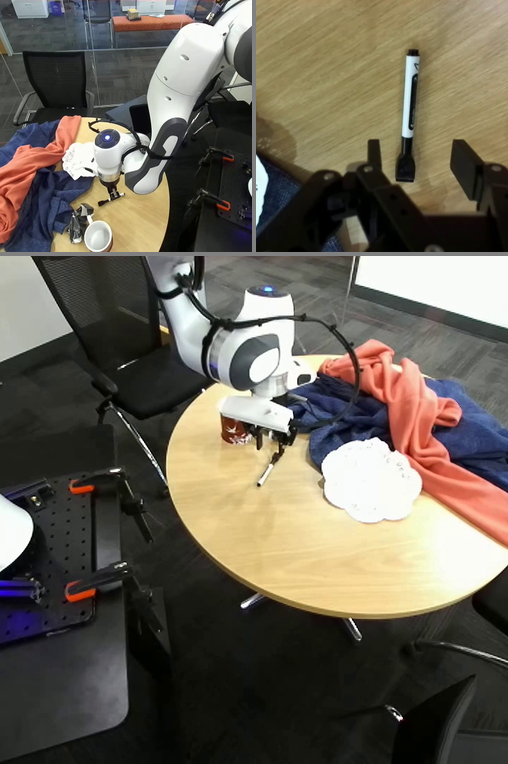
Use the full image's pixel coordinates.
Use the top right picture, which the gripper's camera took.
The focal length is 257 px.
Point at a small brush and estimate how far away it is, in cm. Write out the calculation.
Location: (407, 117)
Edges: (405, 181), (411, 49)
Apparent size = √((411 − 405)² + (181 − 49)²) = 132 px
Actual size ≈ 11.9 cm
Distance = focal length × actual size ÷ apparent size = 257 × 11.9 ÷ 132 = 23.2 cm
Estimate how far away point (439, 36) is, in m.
0.206
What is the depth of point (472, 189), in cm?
13.7
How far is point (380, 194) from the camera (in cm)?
9.7
